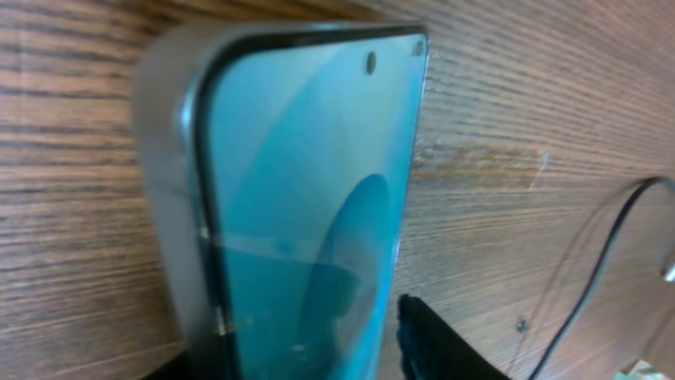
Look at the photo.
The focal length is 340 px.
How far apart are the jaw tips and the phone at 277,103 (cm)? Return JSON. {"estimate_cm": 6.2}
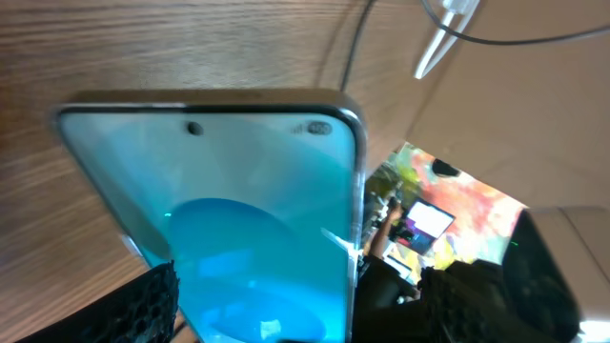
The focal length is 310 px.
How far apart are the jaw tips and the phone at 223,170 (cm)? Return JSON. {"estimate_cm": 4.4}
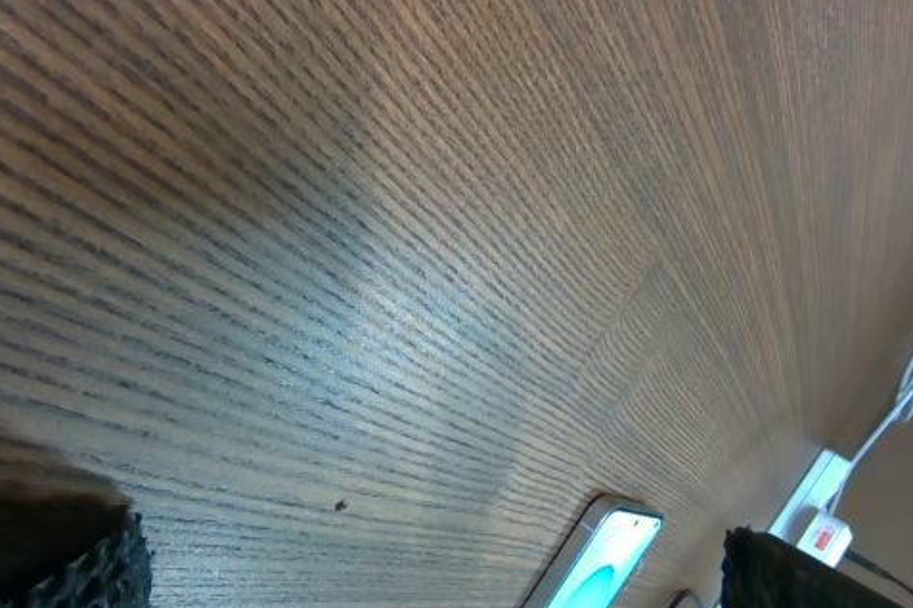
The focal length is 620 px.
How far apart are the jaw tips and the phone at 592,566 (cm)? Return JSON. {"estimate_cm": 16.1}
